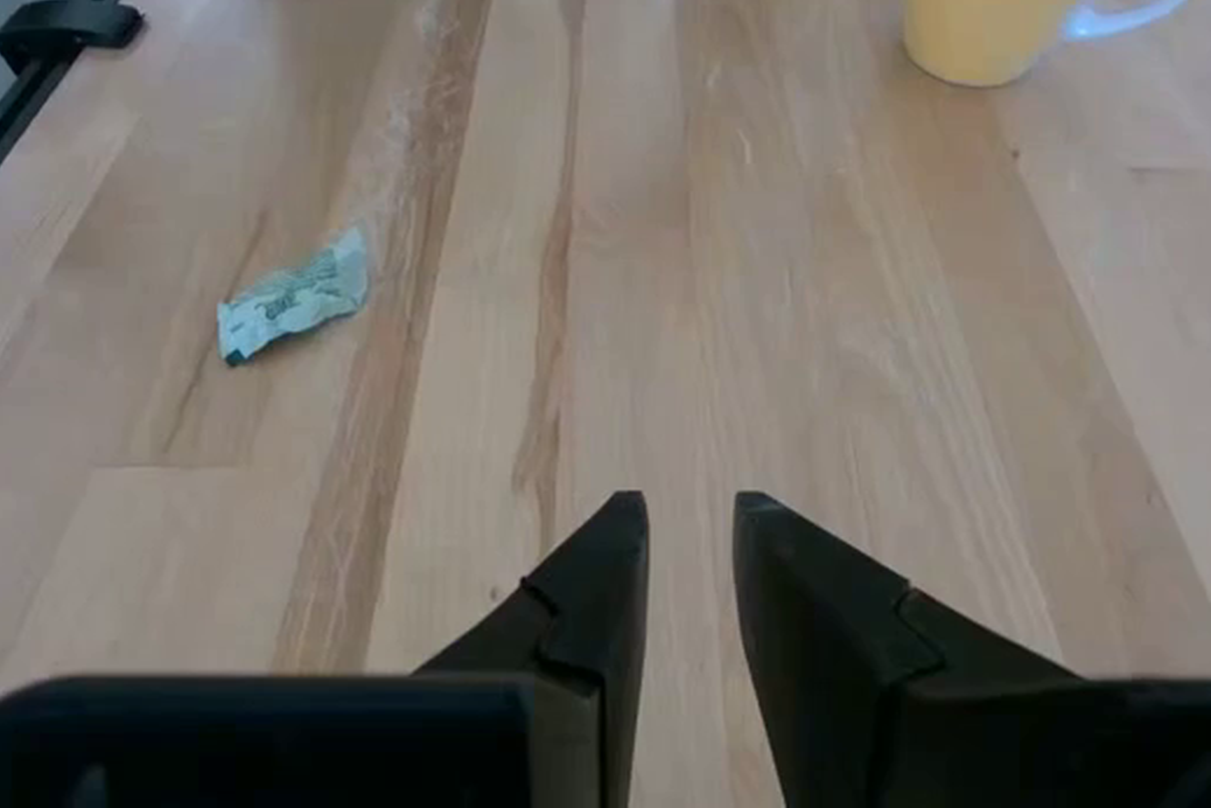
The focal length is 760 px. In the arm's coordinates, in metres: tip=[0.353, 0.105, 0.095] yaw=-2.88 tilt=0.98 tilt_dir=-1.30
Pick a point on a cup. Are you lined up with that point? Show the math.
Cup: pixel (990, 15)
Where the gripper would land if it went straight down: (657, 702)
Error right in the picture: about 0.147 m
Error up in the picture: about 0.265 m
Picture right, in the arm's axes = (cos(yaw), sin(yaw)) = (cos(-2.88), sin(-2.88)) = (-0.966, -0.259)
Picture up, in the arm's axes = (-sin(yaw), cos(yaw)) = (0.259, -0.966)
Move = error right * picture right + error up * picture up = 0.147 * (-0.966, -0.259) + 0.265 * (0.259, -0.966) = (-0.073, -0.294) m
New position = tip + move = (0.353, 0.105) + (-0.073, -0.294) = (0.280, -0.189) m
Length of the move = sqrt((-0.073)^2 + (-0.294)^2) = 0.303 m
Lined up (within 0.02 m)? 0.303 >= 0.02, so no
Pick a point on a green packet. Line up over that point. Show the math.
Green packet: pixel (311, 293)
Where the gripper would land if it went straight down: (657, 702)
Error right in the picture: about -0.114 m
Error up in the picture: about 0.127 m
Picture right, in the arm's axes = (cos(yaw), sin(yaw)) = (cos(-2.88), sin(-2.88)) = (-0.966, -0.259)
Picture up, in the arm's axes = (-sin(yaw), cos(yaw)) = (0.259, -0.966)
Move = error right * picture right + error up * picture up = -0.114 * (-0.966, -0.259) + 0.127 * (0.259, -0.966) = (0.143, -0.093) m
New position = tip + move = (0.353, 0.105) + (0.143, -0.093) = (0.496, 0.012) m
Length of the move = sqrt(0.143^2 + (-0.093)^2) = 0.171 m
Lined up before the move (within 0.02 m)? 0.171 >= 0.02, so no
